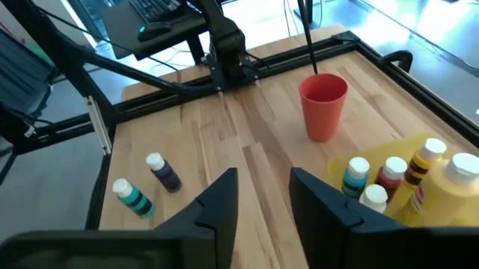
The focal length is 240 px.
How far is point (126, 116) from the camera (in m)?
0.678
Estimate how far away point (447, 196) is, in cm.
26.9
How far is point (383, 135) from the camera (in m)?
0.492
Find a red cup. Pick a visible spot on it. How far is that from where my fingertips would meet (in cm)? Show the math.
Where the fingertips would meet: at (267, 175), depth ≈ 10.9 cm
Red cup: at (323, 88), depth ≈ 48.0 cm
Forward = object depth - fingertip depth = 48.0 - 10.9 = 37.1 cm
Right of the fingertips ≈ 14.7 cm
Down from the fingertips ≈ -10.9 cm
Straight-line distance = sqrt(forward^2 + right^2 + down^2) = sqrt(37.1^2 + 14.7^2 + (-10.9)^2) = 41.4 cm
